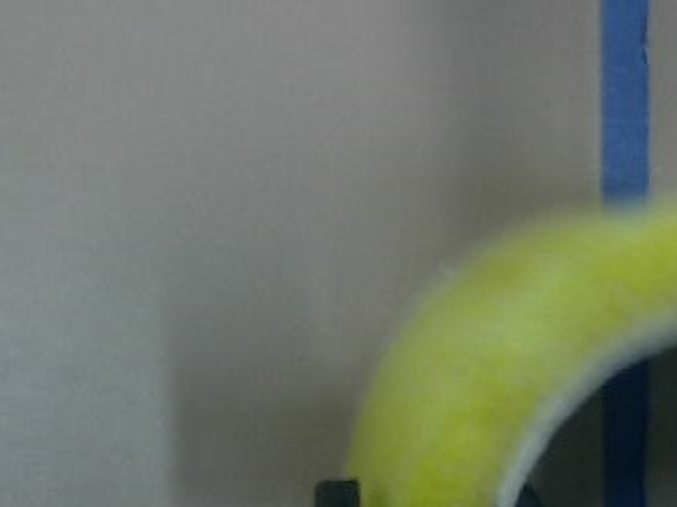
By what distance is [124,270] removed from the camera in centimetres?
18.3

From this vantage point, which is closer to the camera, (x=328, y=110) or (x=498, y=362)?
(x=498, y=362)

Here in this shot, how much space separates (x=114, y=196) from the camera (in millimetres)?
182

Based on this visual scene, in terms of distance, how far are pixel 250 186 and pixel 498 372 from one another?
7.6 cm

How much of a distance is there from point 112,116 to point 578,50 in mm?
94

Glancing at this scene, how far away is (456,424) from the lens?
0.421 ft

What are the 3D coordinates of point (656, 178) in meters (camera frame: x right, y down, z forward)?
(0.066, -0.016, 0.195)

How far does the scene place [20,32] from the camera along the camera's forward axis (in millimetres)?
180

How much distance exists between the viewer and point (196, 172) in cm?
18.4

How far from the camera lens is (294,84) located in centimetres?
18.6

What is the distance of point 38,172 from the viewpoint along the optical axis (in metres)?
0.181

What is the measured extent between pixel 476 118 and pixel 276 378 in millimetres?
66

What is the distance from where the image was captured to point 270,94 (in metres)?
0.186

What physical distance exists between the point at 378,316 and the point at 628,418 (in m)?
0.058

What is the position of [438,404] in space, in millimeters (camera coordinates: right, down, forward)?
(14, 21, 130)

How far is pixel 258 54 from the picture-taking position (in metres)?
0.185

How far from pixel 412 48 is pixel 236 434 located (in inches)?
3.33

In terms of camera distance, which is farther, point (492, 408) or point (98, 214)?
point (98, 214)

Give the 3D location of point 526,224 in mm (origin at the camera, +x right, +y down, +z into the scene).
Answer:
(39, -6, 192)

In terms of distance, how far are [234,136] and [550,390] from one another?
0.284 feet

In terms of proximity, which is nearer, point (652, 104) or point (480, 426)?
point (480, 426)
